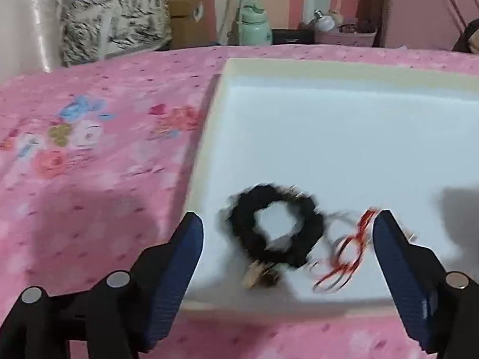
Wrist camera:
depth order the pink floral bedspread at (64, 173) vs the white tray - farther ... the white tray
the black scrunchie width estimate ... 5.9 cm
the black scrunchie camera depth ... 20.6 cm
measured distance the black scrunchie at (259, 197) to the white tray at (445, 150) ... 17.9 cm
